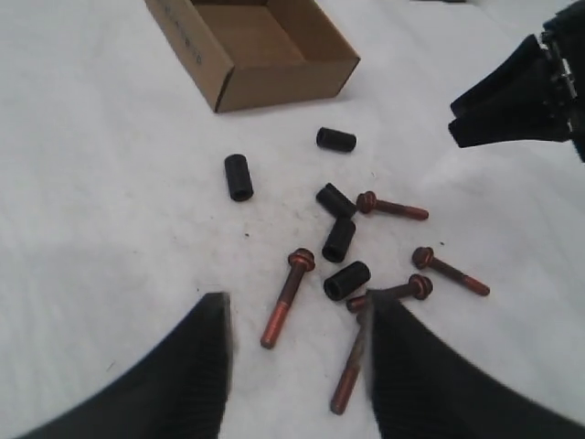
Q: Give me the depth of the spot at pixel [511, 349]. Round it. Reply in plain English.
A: I'd say 34 cm.
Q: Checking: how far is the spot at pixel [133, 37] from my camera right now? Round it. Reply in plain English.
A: Somewhere near 38 cm.
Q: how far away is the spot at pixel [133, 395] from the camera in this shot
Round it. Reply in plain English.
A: Looks like 7 cm.
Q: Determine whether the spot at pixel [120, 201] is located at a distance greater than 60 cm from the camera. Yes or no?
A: No
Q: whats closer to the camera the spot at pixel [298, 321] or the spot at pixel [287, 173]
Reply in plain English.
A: The spot at pixel [298, 321], by the look of it.
